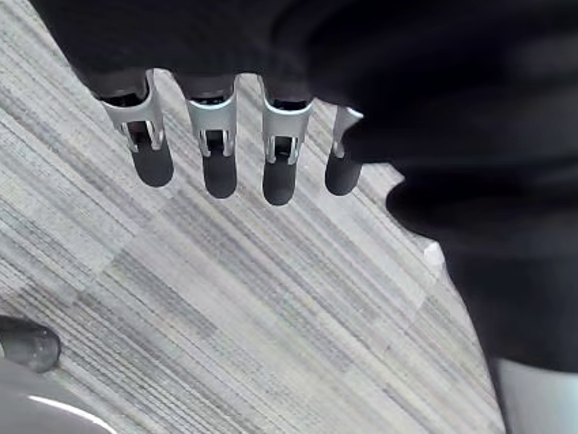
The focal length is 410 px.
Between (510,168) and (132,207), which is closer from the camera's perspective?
(510,168)

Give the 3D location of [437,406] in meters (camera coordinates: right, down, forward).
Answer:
(0.256, 0.328, 0.719)

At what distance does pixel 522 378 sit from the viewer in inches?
3.06

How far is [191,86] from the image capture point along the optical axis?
4.62 inches

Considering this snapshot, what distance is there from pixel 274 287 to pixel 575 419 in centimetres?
55.6

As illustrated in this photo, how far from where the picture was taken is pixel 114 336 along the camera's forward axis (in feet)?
1.73

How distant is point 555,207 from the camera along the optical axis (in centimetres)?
6.5

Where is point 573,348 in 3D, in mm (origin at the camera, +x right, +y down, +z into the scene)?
(47, 22, 71)

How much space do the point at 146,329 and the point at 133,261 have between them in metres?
0.09

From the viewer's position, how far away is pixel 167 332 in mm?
553

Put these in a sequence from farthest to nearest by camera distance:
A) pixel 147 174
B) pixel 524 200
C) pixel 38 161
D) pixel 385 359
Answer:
pixel 385 359, pixel 38 161, pixel 147 174, pixel 524 200

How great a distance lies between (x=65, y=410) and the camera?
0.20 m

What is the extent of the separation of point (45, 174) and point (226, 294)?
0.943 ft

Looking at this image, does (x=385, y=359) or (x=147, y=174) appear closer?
(x=147, y=174)

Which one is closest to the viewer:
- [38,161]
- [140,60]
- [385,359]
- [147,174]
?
[140,60]

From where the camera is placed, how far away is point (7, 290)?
0.49 m

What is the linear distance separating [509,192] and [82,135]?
1.899 feet

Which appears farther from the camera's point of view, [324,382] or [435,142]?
[324,382]

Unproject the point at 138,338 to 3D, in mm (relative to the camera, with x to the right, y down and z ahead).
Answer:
(-201, 162, 536)

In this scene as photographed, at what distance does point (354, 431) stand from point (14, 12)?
2.514ft

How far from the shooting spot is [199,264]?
22.90 inches

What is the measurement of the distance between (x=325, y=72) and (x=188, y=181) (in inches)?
21.15

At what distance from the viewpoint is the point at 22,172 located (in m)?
0.51
